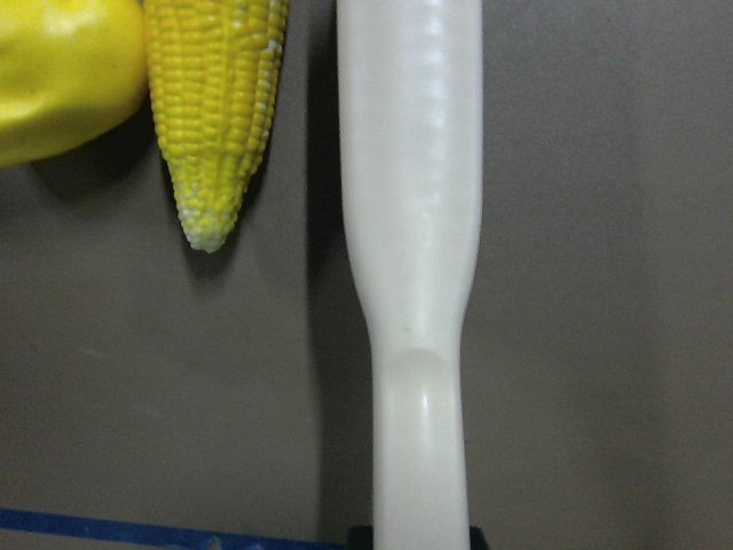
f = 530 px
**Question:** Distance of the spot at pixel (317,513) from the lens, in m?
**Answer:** 0.231

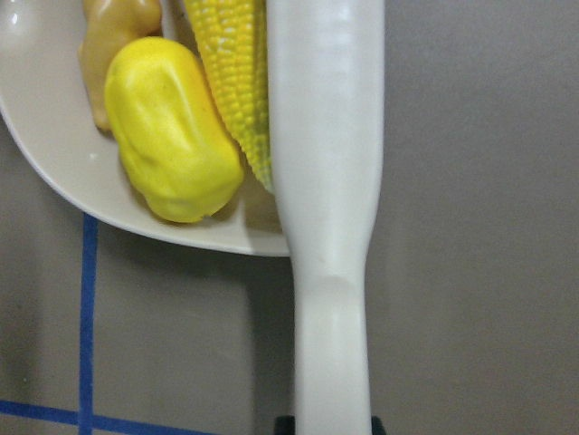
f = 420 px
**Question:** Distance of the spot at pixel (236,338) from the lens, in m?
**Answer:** 0.260

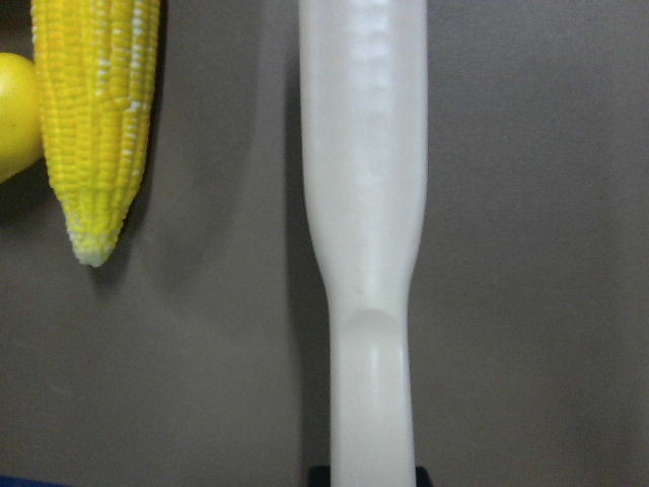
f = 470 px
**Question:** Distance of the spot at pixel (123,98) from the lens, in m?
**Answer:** 0.197

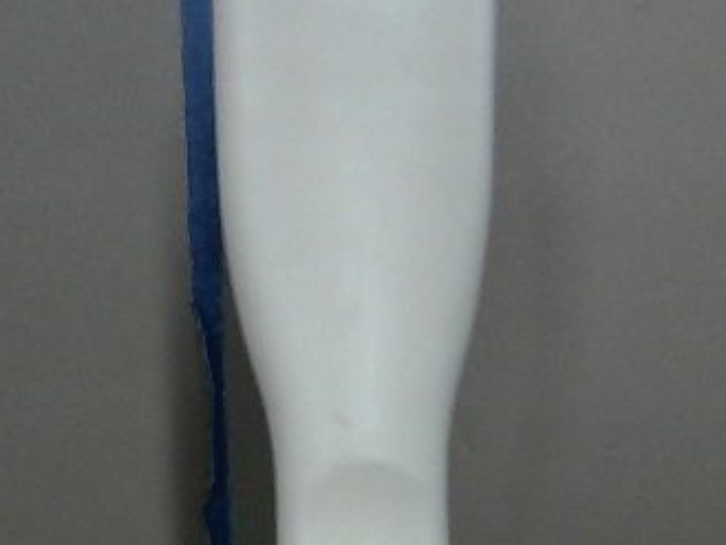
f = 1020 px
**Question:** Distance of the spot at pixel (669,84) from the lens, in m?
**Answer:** 0.322

